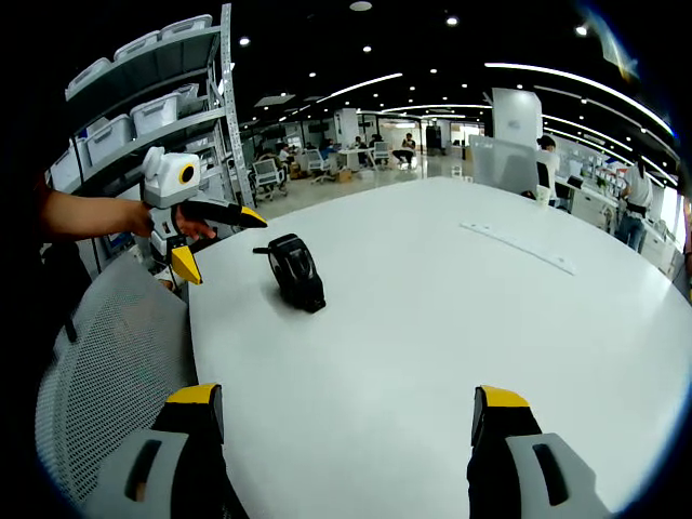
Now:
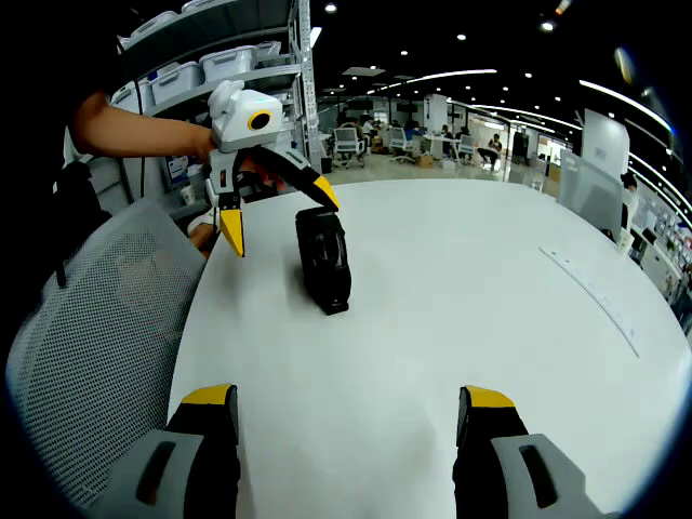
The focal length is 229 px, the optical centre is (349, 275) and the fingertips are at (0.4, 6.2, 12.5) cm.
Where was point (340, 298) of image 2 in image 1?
[318, 298]
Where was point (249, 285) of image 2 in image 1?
[240, 310]
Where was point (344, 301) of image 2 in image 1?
[321, 299]
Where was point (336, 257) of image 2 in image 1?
[309, 269]
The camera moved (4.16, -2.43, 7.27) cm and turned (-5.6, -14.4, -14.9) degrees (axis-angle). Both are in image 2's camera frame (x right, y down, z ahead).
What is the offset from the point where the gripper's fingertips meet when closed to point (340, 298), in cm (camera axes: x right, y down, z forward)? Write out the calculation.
Same point in image 1: (318, 298)
Lens distortion: small
Without the rotation = (318, 298) rotated by (5.6, 14.4, 14.9) degrees = (373, 274)
Parallax in x = 373 - 340 = 33 px
Pixels from centre = 373 - 349 = 24 px
Depth = (focal length * move right - pixels from centre * move ahead) / parallax = (229 * 4.16 - 24 * 7.27) / 33 = (952.64 - 174.48) / 33 = 778.16 / 33 = 23.6 cm
Right of the camera = (x - centre x) * depth / focal length = (340 - 349) * 23.6 / 229 = -0.9 cm
Down from the camera = (y - centre y) * depth / focal length = (298 - 275) * 23.6 / 229 = 2.4 cm
Offset = (right, down, depth) - fingertips = (-0.9, 2.4, 23.6) - (0.4, 6.2, 12.5) = (-1.3, -3.8, 11.1) cm
Would closing now pinch that exact spot? no
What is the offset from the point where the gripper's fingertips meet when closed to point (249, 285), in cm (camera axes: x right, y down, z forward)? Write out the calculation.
Same point in image 1: (240, 310)
Lens distortion: too large to triangulate
Estimated depth ~ 26.9 cm
Right of the camera ~ -12.6 cm
Down from the camera ~ 1.3 cm
Offset = (right, down, depth) - fingertips = (-12.6, 1.3, 26.9) - (0.4, 6.2, 12.5) = (-13.0, -4.9, 14.4) cm
Would closing now pinch that exact spot? no
